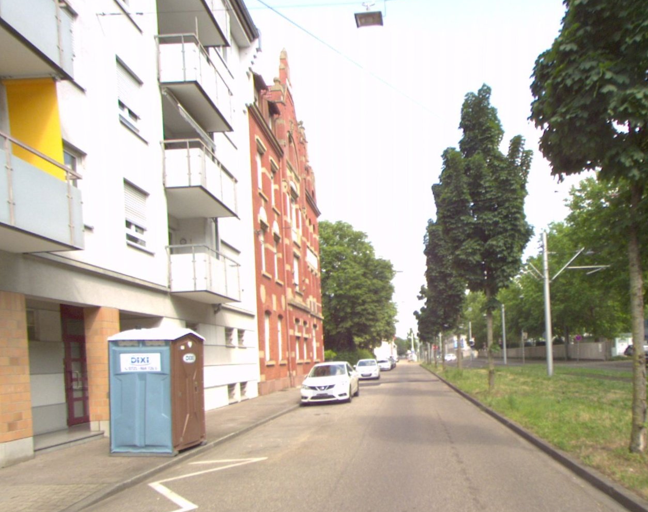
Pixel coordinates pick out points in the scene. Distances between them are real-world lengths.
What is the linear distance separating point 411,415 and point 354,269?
40061mm

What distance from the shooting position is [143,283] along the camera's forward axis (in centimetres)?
1261

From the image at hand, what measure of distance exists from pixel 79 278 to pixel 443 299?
18322 millimetres

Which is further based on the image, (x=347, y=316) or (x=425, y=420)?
(x=347, y=316)

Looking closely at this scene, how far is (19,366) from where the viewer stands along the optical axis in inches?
335

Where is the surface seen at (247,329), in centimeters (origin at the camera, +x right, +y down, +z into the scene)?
(-295, 302, 1958)

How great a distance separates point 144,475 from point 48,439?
4.31 meters

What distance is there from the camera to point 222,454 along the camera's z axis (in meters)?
8.95

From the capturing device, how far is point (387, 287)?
54.2 meters

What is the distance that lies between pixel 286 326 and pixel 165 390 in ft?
56.6

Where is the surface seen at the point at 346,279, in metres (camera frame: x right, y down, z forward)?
(2.75, 2.52, 50.21)

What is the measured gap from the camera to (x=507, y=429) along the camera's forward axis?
8.94 meters

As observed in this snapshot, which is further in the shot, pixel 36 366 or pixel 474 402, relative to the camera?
pixel 474 402

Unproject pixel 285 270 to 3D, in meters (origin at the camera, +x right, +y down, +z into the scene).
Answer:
(-1.84, 0.87, 26.48)

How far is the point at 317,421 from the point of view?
12.6 metres

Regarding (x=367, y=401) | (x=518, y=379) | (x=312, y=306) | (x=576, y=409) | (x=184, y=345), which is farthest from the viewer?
(x=312, y=306)

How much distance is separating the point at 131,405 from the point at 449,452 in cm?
545

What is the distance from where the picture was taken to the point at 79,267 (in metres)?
10.5

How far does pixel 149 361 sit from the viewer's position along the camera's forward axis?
8.28m

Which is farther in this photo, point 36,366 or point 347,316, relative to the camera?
point 347,316

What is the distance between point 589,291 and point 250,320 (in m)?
32.2

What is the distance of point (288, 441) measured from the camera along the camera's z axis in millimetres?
9731

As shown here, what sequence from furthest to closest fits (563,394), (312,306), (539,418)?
(312,306)
(563,394)
(539,418)
